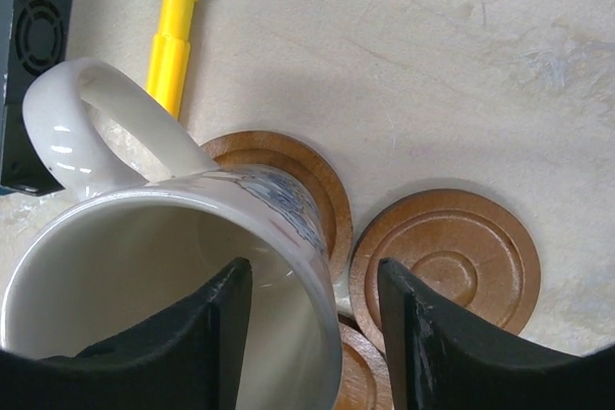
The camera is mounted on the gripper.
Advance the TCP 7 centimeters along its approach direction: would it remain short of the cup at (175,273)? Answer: No
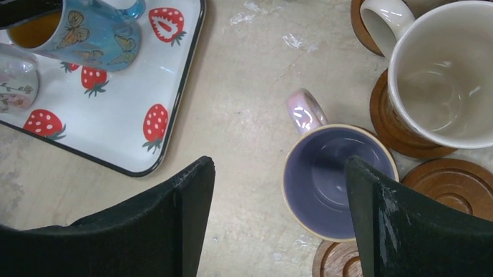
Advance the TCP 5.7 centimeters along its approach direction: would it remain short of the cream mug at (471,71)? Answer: Yes
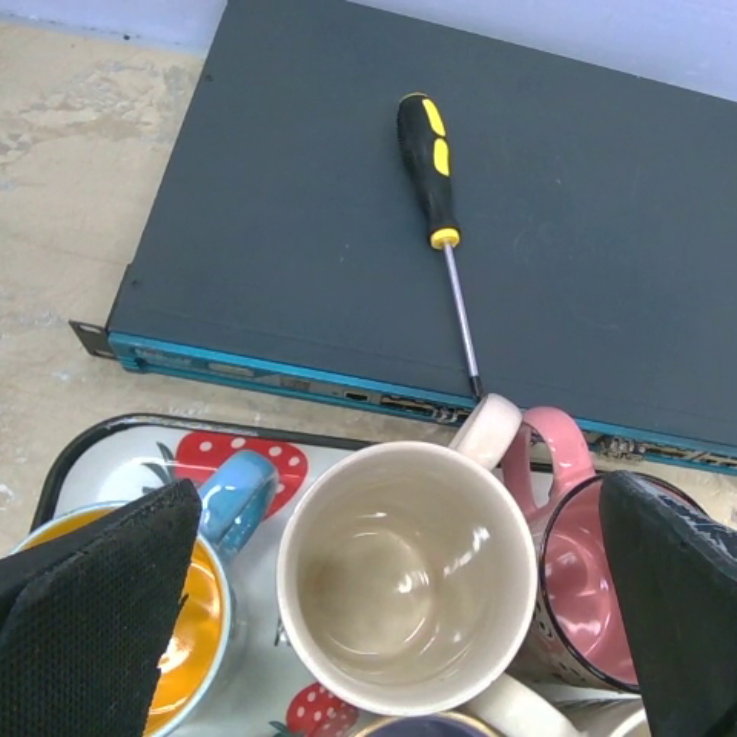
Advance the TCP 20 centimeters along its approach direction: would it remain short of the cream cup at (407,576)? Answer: No
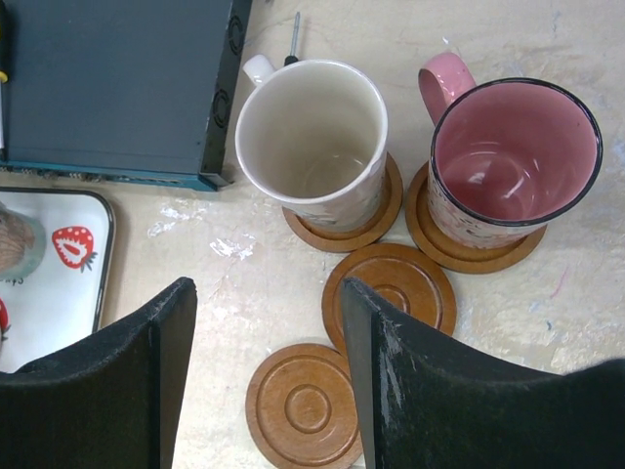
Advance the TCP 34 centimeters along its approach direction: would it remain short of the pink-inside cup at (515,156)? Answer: No
